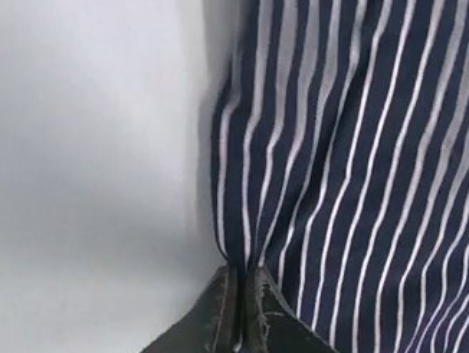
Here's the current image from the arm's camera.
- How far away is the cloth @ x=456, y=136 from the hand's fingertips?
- The fingertips are 72 millimetres from the cloth @ x=456, y=136.
